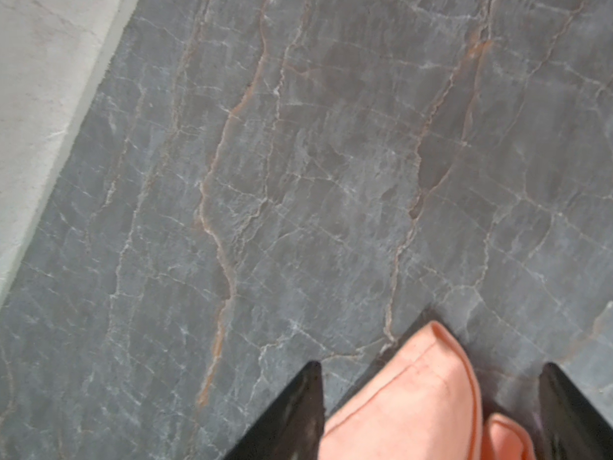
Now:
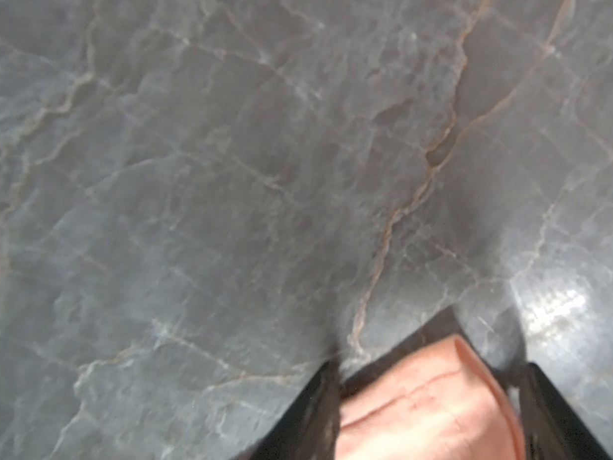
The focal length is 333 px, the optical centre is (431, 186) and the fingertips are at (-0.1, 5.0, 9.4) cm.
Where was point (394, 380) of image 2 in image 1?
[404, 353]
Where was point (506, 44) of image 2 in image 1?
[440, 146]
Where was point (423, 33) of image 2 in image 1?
[397, 150]
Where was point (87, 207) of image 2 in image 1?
[265, 260]
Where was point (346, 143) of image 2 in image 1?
[369, 212]
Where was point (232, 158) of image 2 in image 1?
[320, 228]
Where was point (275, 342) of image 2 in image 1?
[346, 332]
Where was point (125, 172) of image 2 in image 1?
[278, 241]
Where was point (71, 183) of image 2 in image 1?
[259, 249]
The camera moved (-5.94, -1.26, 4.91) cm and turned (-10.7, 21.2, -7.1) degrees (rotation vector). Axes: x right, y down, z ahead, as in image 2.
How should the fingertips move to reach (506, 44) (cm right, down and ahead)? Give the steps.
Match in image 1: (440, 146)
Lens distortion: small
Corrected for the turn = (440, 146) rotated by (10.7, -21.2, 7.1) degrees = (319, 69)
Shift in x = 319 - 506 = -187 px
Pixels from centre = 319 - 431 = -112 px
Depth = (focal length × move right - pixels from centre × move ahead) / shift = (333 × (-5.94) - (-112) × 4.91) / (-187) = (-1978.02 - (-549.92)) / (-187) = -1428.1 / (-187) = 7.6 cm
Right of the camera ≈ 1.7 cm
Down from the camera ≈ -3.1 cm
From the fingertips = (right, down, depth) - fingertips = (1.7, -3.1, 7.6) - (-0.1, 5.0, 9.4) = (1.8, -8.1, -1.8) cm
Would the fingertips close on that exact spot? no
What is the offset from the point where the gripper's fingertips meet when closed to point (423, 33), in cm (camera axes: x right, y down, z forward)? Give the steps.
Match in image 1: (397, 150)
Lens distortion: small
Corrected for the turn = (397, 150) rotated by (10.7, -21.2, 7.1) degrees = (267, 63)
Shift in x = 267 - 423 = -156 px
Pixels from centre = 267 - 431 = -164 px
Depth = (focal length × move right - pixels from centre × move ahead) / shift = (333 × (-5.94) - (-164) × 4.91) / (-156) = (-1978.02 - (-805.24)) / (-156) = -1172.78 / (-156) = 7.5 cm
Right of the camera ≈ -0.2 cm
Down from the camera ≈ -3.3 cm
From the fingertips = (right, down, depth) - fingertips = (-0.2, -3.3, 7.5) - (-0.1, 5.0, 9.4) = (-0.1, -8.3, -1.9) cm
Would the fingertips close on that exact spot? no
